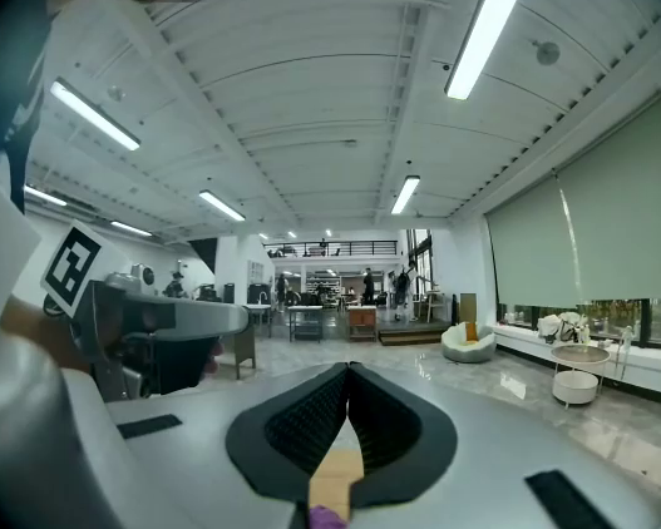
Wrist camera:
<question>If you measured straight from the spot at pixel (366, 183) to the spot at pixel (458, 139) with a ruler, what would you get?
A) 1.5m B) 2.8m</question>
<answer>A</answer>
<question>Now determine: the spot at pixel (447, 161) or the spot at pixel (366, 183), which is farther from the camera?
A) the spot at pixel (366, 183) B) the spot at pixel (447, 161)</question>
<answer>A</answer>
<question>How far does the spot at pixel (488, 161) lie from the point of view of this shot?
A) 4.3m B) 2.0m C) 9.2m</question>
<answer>B</answer>
